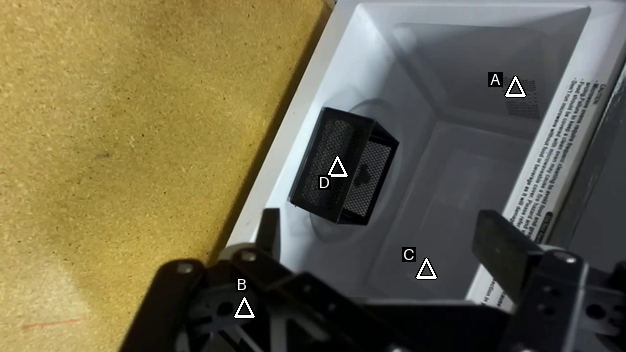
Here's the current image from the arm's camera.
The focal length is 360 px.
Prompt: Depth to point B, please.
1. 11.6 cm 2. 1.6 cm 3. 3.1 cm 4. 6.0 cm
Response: 1

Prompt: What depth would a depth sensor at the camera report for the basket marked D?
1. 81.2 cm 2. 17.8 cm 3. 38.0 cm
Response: 3

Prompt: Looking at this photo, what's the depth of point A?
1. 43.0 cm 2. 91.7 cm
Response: 1

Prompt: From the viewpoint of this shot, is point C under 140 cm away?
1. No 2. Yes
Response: 2

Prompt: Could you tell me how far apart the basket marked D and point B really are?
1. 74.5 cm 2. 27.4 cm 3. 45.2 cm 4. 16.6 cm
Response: 2

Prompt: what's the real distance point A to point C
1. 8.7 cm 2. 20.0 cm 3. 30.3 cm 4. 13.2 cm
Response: 3

